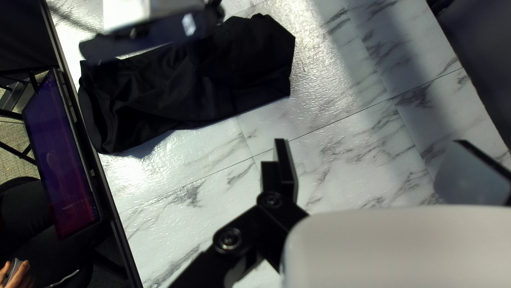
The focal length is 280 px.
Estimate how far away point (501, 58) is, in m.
0.509
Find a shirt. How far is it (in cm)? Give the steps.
Location: (197, 91)
Opposite edges: (89, 110), (294, 49)
Apparent size = √((294 − 89)² + (110 − 49)²) = 214 px
Physical size ≈ 45.0 cm
Depth = focal length × physical size / apparent size = 280 × 45.0 / 214 = 58.9 cm
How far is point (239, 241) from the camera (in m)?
0.095
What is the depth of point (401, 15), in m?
0.589
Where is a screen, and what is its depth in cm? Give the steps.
Location: (61, 155)
Opposite edges: (39, 85), (81, 230)
Apparent size = √((81 − 39)² + (230 − 85)²) = 151 px
Physical size ≈ 35.6 cm
Depth = focal length × physical size / apparent size = 280 × 35.6 / 151 = 66.0 cm
